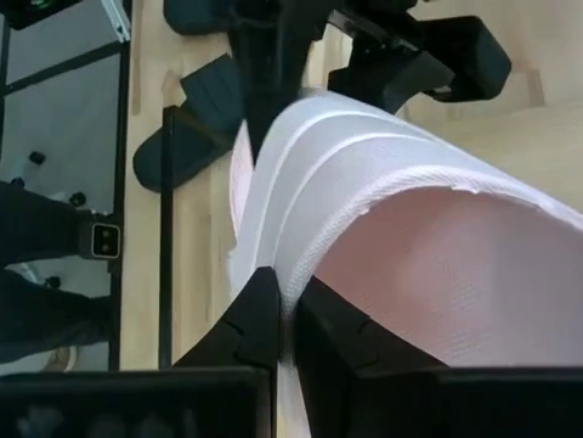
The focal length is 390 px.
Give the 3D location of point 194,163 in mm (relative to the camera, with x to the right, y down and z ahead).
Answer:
(-121, -69, 487)

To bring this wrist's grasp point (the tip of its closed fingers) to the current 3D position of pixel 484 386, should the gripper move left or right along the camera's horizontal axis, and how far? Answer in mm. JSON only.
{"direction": "right", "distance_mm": 16}

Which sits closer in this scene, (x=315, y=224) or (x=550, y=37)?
(x=315, y=224)

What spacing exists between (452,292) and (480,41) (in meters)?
0.132

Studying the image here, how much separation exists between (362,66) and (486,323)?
0.143m

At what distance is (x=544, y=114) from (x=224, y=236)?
337mm

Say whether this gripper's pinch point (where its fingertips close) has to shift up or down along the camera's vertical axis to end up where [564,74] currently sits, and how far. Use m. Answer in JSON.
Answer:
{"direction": "up", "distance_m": 0.149}

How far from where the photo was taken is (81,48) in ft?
6.172

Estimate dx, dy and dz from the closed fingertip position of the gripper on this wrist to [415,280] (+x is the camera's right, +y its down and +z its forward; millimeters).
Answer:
(46, 5, 44)

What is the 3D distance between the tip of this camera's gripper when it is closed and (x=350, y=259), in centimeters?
4.3

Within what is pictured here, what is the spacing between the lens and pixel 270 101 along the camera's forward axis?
0.596 ft

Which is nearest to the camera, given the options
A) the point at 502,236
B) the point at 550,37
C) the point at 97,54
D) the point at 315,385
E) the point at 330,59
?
the point at 315,385

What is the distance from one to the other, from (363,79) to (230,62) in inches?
11.24

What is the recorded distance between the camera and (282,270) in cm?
9.8

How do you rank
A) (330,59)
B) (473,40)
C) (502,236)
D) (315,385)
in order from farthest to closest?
(330,59) > (473,40) > (502,236) > (315,385)

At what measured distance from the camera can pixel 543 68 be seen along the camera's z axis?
38.8 cm

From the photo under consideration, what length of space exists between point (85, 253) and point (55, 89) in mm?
1844

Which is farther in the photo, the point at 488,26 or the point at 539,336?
the point at 488,26

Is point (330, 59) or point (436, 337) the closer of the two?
point (436, 337)

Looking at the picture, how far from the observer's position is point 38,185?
1.812 metres

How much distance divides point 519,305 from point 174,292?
1.371ft

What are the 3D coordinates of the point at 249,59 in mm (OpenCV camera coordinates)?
(-19, -73, 179)

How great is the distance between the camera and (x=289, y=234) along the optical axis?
0.103 meters

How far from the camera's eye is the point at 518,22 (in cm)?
40.4

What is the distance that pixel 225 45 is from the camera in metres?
0.524

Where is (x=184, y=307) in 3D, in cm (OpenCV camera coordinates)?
(-13.3, 10.9, 47.9)

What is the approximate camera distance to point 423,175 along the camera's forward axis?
95mm
